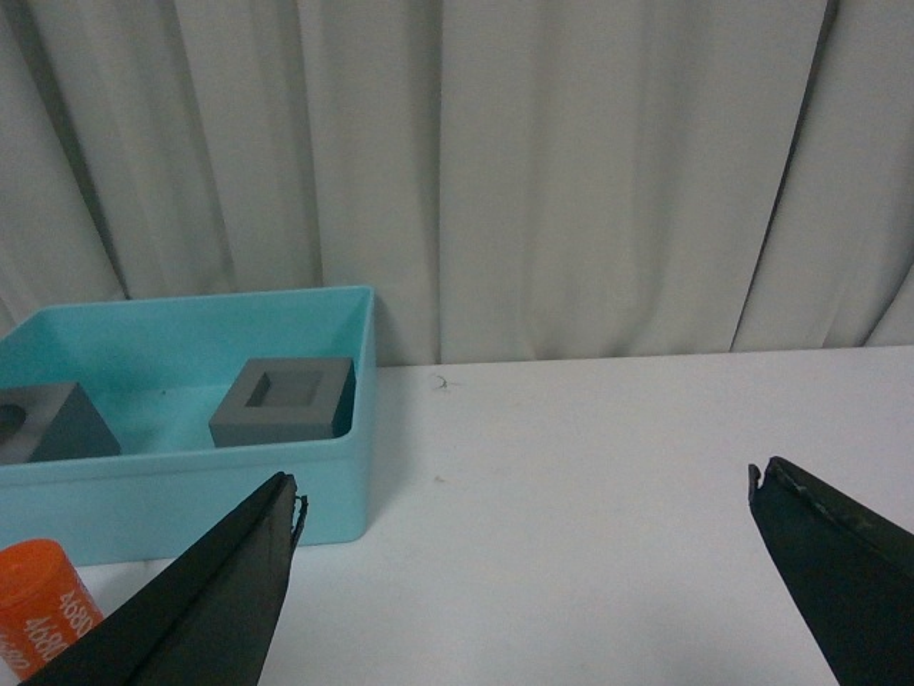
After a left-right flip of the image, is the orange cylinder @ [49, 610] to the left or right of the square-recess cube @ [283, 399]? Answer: Right.
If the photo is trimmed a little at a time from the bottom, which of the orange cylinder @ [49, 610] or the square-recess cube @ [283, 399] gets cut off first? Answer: The orange cylinder.
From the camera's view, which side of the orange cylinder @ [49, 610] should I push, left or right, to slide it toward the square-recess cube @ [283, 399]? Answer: Left.
